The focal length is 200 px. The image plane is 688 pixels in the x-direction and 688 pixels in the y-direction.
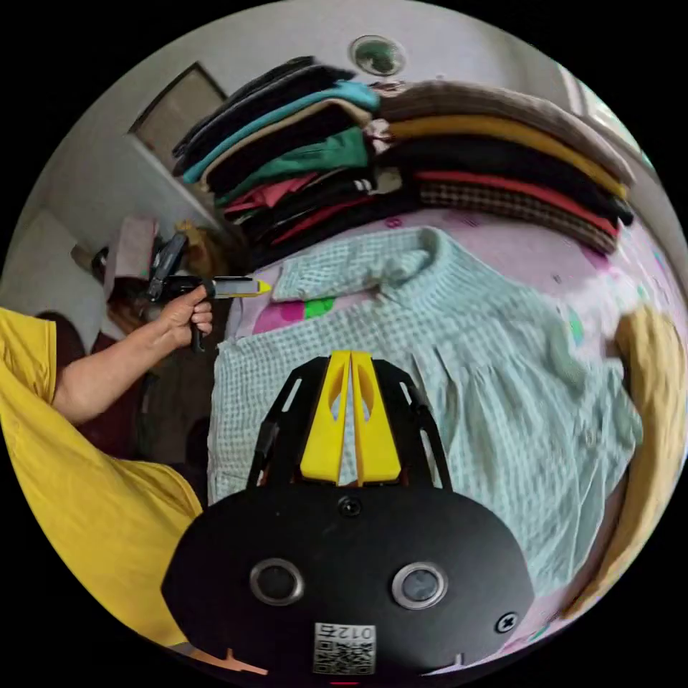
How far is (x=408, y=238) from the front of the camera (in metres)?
0.289

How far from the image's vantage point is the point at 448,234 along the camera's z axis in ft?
1.018

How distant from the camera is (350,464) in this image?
0.225 meters

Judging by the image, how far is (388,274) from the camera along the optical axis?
0.282m

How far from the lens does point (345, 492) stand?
0.048m

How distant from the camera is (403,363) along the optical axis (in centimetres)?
25.4

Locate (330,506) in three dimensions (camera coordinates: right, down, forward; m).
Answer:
(-0.004, 0.041, 0.044)

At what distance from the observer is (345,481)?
221 millimetres

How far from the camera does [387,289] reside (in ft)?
0.943

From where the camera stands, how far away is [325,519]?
4.1 centimetres

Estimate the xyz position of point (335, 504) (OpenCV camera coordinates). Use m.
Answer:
(-0.002, 0.041, 0.044)
